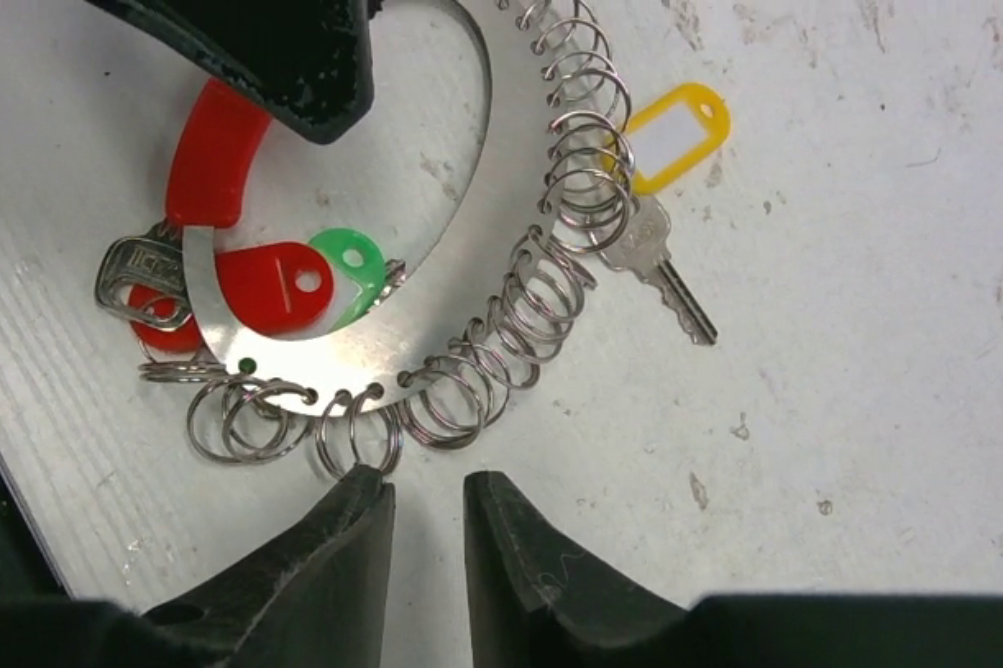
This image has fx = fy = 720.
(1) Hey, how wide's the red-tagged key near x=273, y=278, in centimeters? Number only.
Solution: 2.6
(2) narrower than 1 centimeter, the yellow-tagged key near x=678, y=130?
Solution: nope
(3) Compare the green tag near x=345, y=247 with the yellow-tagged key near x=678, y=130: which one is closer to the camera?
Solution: green tag
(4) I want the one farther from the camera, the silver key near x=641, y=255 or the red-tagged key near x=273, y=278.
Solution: silver key
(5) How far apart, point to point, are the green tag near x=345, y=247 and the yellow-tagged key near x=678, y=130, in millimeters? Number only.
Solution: 109
